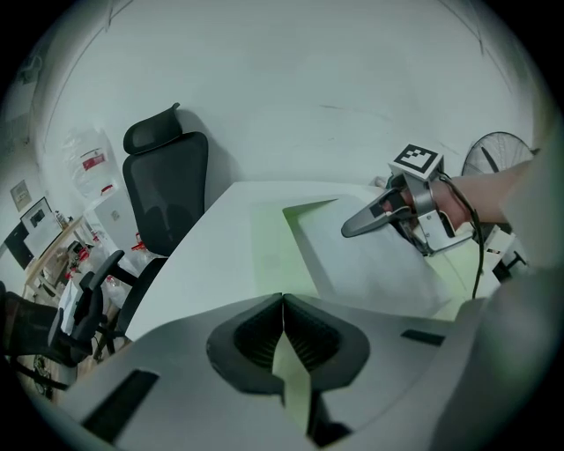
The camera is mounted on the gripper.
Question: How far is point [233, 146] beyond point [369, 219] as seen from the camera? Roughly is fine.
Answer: Approximately 13 inches.

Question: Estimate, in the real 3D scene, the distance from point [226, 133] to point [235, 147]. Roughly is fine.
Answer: Around 3 inches, point to point.

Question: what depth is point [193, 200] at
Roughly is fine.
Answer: It's roughly 20 inches from the lens.

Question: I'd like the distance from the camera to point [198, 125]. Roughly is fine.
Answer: Estimated at 18 inches.

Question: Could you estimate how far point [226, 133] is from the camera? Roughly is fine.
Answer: 19 inches or so.

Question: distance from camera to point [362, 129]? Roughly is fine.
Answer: I'd say 18 inches.

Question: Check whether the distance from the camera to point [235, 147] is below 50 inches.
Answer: Yes.

